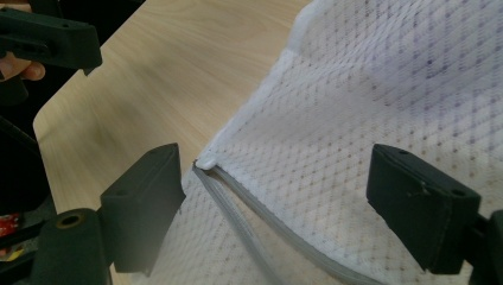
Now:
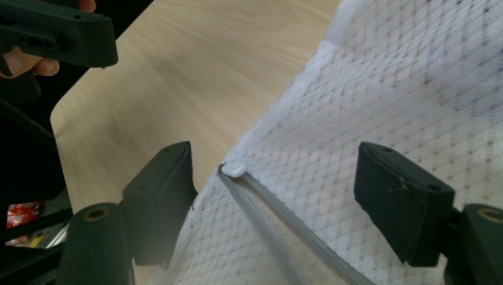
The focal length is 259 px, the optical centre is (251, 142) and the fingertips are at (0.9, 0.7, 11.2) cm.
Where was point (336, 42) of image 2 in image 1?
[295, 49]
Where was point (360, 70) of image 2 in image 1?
[314, 74]
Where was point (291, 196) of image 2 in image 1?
[255, 185]
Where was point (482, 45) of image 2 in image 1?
[399, 53]
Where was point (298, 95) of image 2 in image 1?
[263, 97]
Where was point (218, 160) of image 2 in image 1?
[193, 157]
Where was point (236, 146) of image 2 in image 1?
[210, 143]
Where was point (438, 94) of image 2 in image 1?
[371, 92]
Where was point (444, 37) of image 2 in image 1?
[374, 46]
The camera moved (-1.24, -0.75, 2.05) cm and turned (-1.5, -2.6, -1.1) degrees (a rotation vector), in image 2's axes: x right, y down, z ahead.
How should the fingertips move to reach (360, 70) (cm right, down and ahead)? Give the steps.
Match in image 1: (314, 74)
Lens distortion: small
With the camera's turn undone = (314, 74) rotated by (1.5, 2.6, 1.1) degrees = (328, 67)
Disparity in x = 328 - 360 = -32 px
Pixels from centre = 328 - 251 = 77 px
Depth = (focal length * move right - pixels from centre * move ahead) / disparity = (259 * (-1.24) - 77 * 2.05) / (-32) = (-321.16 - 157.85) / (-32) = -479.01 / (-32) = 15.0 cm
Right of the camera = (x - centre x) * depth / focal length = (360 - 251) * 15.0 / 259 = 6.3 cm
Down from the camera = (y - centre y) * depth / focal length = (70 - 142) * 15.0 / 259 = -4.2 cm
From the fingertips = (right, down, depth) - fingertips = (6.3, -4.2, 15.0) - (0.9, 0.7, 11.2) = (5.4, -4.9, 3.8) cm
Between the fingers? no
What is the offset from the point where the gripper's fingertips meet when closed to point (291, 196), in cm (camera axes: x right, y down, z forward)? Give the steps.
Match in image 1: (255, 185)
Lens distortion: small
With the camera's turn undone = (255, 185) rotated by (1.5, 2.6, 1.1) degrees = (266, 178)
Disparity in x = 266 - 291 = -25 px
Pixels from centre = 266 - 251 = 15 px
Depth = (focal length * move right - pixels from centre * move ahead) / disparity = (259 * (-1.24) - 15 * 2.05) / (-25) = (-321.16 - 30.75) / (-25) = -351.91 / (-25) = 14.1 cm
Right of the camera = (x - centre x) * depth / focal length = (291 - 251) * 14.1 / 259 = 2.2 cm
Down from the camera = (y - centre y) * depth / focal length = (196 - 142) * 14.1 / 259 = 2.9 cm
From the fingertips = (right, down, depth) - fingertips = (2.2, 2.9, 14.1) - (0.9, 0.7, 11.2) = (1.3, 2.2, 2.9) cm
Between the fingers? no
